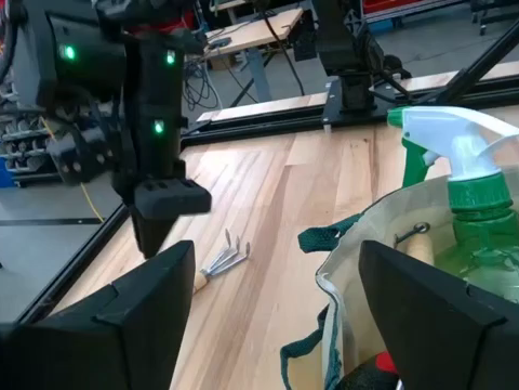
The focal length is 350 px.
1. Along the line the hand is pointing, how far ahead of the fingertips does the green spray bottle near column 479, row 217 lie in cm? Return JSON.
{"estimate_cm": 8.2}
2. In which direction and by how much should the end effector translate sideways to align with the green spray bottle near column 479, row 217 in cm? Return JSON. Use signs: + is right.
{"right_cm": 11.8}
